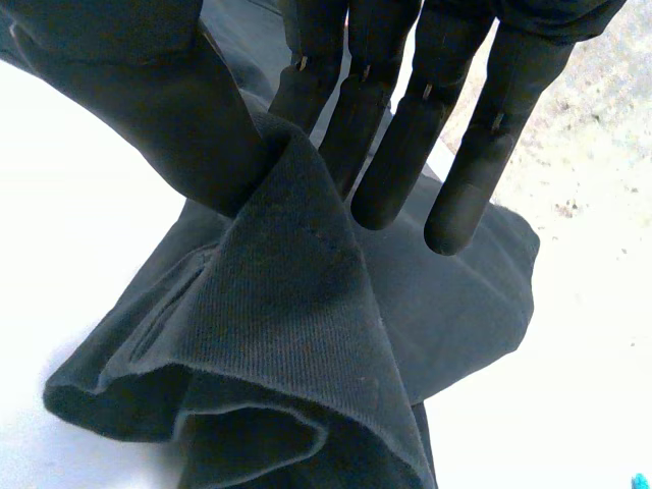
How much distance separates the camera from the point at (538, 212)?
a. 4.8 inches
b. 8.0 inches
c. 13.4 inches
d. 22.5 inches
=> d
Camera-wise, the point at (541, 316) or the point at (569, 198), which is closer?
a. the point at (541, 316)
b. the point at (569, 198)
=> a
Camera-to-point at (577, 227) range?
a. 21.3 inches
b. 39.1 inches
=> a
In this picture, how far from the camera is the point at (605, 36)?
a. 19.5 inches
b. 10.1 inches
=> a
